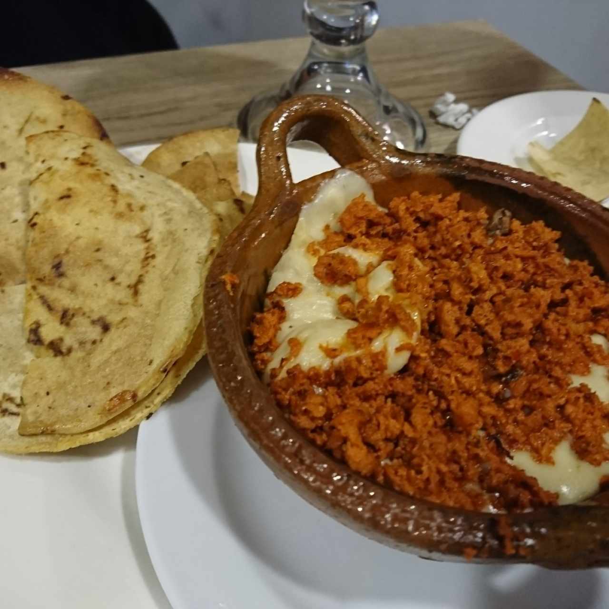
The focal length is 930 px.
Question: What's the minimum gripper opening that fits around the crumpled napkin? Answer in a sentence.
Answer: The width across the crumpled napkin works out to 2.9 centimeters.

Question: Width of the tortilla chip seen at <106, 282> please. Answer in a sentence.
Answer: The real-world width of the tortilla chip seen at <106, 282> is close to 7.8 centimeters.

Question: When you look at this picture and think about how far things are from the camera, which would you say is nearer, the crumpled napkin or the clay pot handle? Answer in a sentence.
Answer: Measured from the camera, the closer of the crumpled napkin and the clay pot handle is the clay pot handle.

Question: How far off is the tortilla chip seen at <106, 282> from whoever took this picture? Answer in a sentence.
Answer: The tortilla chip seen at <106, 282> appears at a camera distance of 42.4 centimeters.

